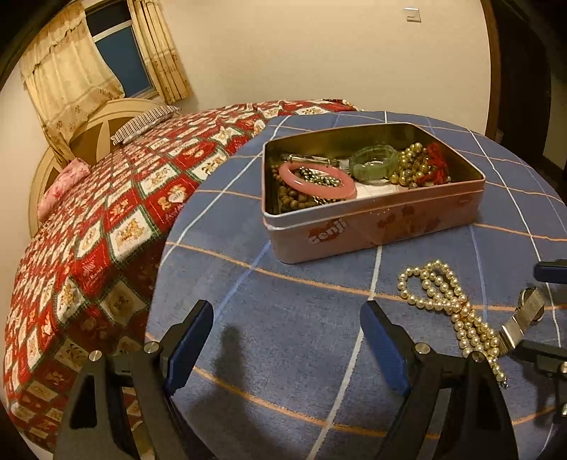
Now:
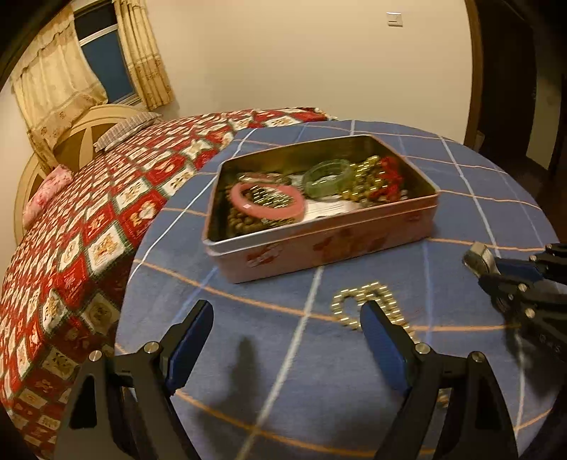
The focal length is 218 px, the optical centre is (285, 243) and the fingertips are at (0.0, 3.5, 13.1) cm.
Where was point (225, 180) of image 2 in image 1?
[269, 160]
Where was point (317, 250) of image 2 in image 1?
[380, 228]
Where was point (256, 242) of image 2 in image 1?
[319, 217]
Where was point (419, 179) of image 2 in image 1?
[464, 165]
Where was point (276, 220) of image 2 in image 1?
[330, 200]
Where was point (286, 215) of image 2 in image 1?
[339, 194]
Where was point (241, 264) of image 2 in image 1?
[301, 242]
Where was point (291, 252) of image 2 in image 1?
[352, 230]
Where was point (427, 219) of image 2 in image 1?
[475, 203]
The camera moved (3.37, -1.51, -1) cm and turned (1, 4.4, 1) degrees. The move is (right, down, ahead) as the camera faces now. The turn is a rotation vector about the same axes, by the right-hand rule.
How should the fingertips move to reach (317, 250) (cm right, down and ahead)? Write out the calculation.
Match in image 1: (380, 228)
Lens distortion: too large to triangulate
Estimated depth ≈ 16.6 cm
Right of the camera = (x - centre x) * depth / focal length = (317 - 285) * 16.6 / 218 = 2.4 cm
Down from the camera = (y - centre y) * depth / focal length = (250 - 243) * 16.6 / 218 = 0.5 cm
Offset = (right, down, depth) - fingertips = (2.4, 0.5, 16.6) - (0.0, 3.5, 13.1) = (2.4, -3.0, 3.5) cm
Would the fingertips close on that exact spot? no
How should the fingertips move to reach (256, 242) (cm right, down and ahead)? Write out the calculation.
Match in image 1: (319, 217)
Lens distortion: small
Without the rotation = (319, 217) rotated by (-1, -4.4, -1) degrees = (302, 221)
Parallax in x = 302 - 256 = 46 px
Pixels from centre = 302 - 285 = 17 px
Depth = (focal length * move right - pixels from centre * move ahead) / parallax = (218 * 3.37 - 17 * (-1)) / 46 = (734.66 - (-17)) / 46 = 751.66 / 46 = 16.3 cm
Right of the camera = (x - centre x) * depth / focal length = (256 - 285) * 16.3 / 218 = -2.2 cm
Down from the camera = (y - centre y) * depth / focal length = (242 - 243) * 16.3 / 218 = -0.1 cm
Offset = (right, down, depth) - fingertips = (-2.2, -0.1, 16.3) - (0.0, 3.5, 13.1) = (-2.2, -3.6, 3.2) cm
Would the fingertips close on that exact spot? no
